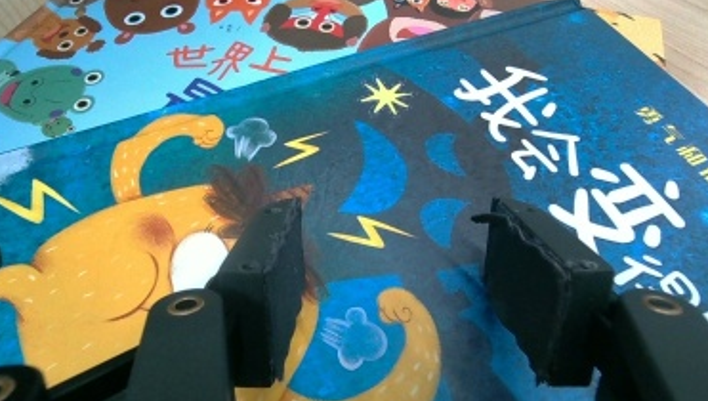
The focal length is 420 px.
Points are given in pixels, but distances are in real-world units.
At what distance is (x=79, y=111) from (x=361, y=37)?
0.368ft

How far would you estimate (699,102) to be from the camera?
14.0cm

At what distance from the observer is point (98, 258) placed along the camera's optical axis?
0.373 ft

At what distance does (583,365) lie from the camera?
0.069 m

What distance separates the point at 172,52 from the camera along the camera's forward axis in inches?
6.75

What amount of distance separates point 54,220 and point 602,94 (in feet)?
0.590

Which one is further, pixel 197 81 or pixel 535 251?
pixel 197 81

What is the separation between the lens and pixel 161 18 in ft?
0.604

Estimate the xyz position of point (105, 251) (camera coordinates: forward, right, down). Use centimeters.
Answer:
(11.5, -6.8, 1.4)

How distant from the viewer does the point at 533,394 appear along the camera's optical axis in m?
0.093

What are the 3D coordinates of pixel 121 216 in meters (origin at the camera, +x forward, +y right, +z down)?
(0.121, -0.067, 0.005)

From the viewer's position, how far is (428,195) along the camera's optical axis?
0.399 ft

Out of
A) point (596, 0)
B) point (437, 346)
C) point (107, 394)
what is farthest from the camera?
point (596, 0)

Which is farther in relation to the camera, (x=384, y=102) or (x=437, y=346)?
(x=384, y=102)

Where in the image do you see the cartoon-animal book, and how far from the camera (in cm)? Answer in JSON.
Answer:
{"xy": [149, 35], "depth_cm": 17.8}

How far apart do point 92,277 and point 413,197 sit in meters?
0.090

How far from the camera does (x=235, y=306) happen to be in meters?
0.068

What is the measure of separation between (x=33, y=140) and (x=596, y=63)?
0.672 feet

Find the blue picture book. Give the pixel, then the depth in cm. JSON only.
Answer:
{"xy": [491, 140], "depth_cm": 13.3}
